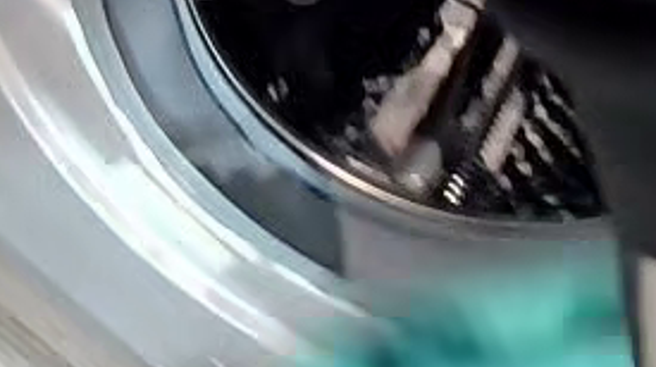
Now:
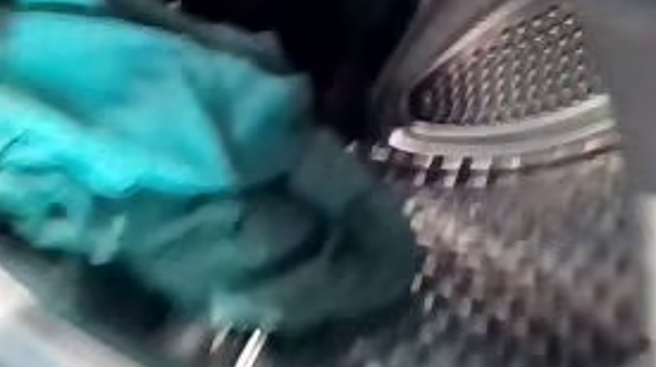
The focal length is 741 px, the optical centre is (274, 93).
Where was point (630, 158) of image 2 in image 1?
on the gripper
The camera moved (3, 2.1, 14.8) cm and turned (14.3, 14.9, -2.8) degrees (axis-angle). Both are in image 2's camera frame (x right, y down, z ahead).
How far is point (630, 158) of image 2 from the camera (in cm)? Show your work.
Match in image 1: it moves with the camera, so can't triangulate
Depth ≈ 7.5 cm
